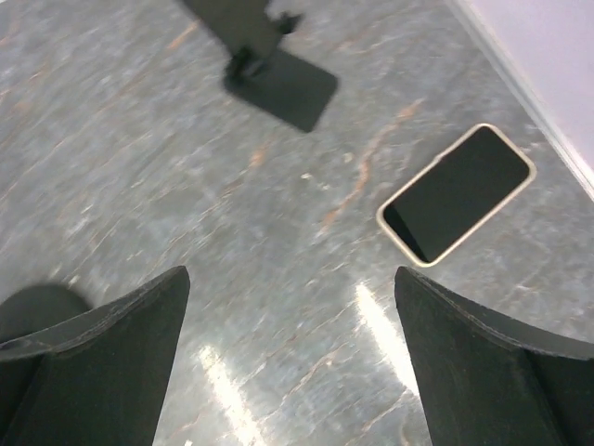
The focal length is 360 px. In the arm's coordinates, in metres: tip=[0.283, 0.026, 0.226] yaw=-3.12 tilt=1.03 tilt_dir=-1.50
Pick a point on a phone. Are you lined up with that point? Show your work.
Phone: pixel (457, 193)
Going straight down, the gripper lands at: (313, 280)
Offset right in the image ~ 0.143 m
Offset up in the image ~ 0.082 m
Image right, in the arm's axes = (cos(yaw), sin(yaw)) = (cos(-3.12), sin(-3.12)) = (-1.000, -0.022)
Image up, in the arm's axes = (-sin(yaw), cos(yaw)) = (0.022, -1.000)
Move = offset right * image right + offset up * image up = 0.143 * (-1.000, -0.022) + 0.082 * (0.022, -1.000) = (-0.141, -0.085) m
New position = tip + move = (0.283, 0.026) + (-0.141, -0.085) = (0.142, -0.059) m
Distance to move = sqrt((-0.141)**2 + (-0.085)**2) = 0.165 m
Lined up (within 0.02 m)? 0.165 >= 0.02, so no
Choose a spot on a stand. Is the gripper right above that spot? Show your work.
Stand: pixel (283, 91)
Going straight down, the gripper lands at: (313, 280)
Offset right in the image ~ -0.027 m
Offset up in the image ~ 0.198 m
Image right, in the arm's axes = (cos(yaw), sin(yaw)) = (cos(-3.12), sin(-3.12)) = (-1.000, -0.022)
Image up, in the arm's axes = (-sin(yaw), cos(yaw)) = (0.022, -1.000)
Move = offset right * image right + offset up * image up = -0.027 * (-1.000, -0.022) + 0.198 * (0.022, -1.000) = (0.031, -0.197) m
New position = tip + move = (0.283, 0.026) + (0.031, -0.197) = (0.314, -0.171) m
Distance to move = sqrt(0.031**2 + (-0.197)**2) = 0.199 m
Lined up (within 0.02 m)? 0.199 >= 0.02, so no
